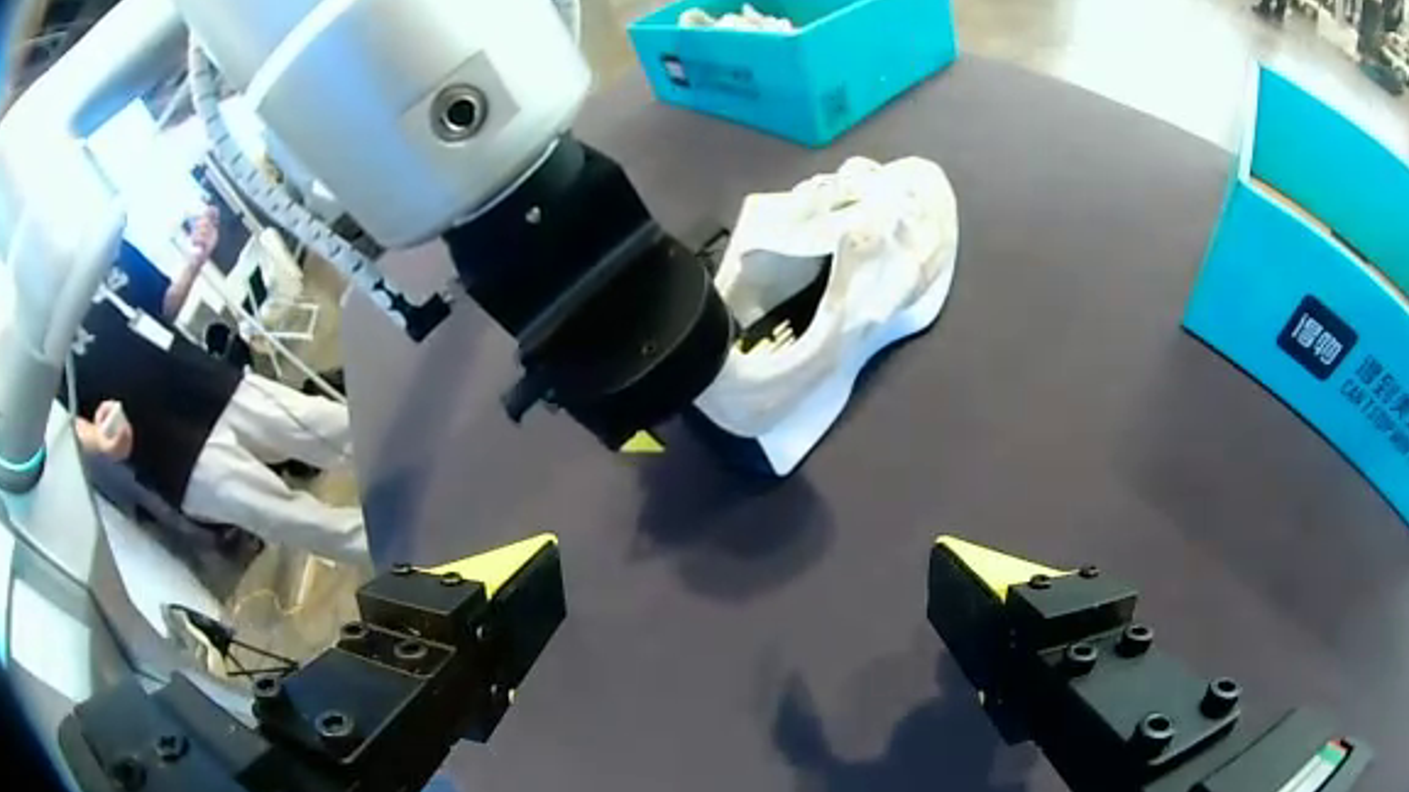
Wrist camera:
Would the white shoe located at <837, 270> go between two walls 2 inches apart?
no
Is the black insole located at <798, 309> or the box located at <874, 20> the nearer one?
black insole
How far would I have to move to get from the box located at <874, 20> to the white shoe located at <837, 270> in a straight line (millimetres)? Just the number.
388
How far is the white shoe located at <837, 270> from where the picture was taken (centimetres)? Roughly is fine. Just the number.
29
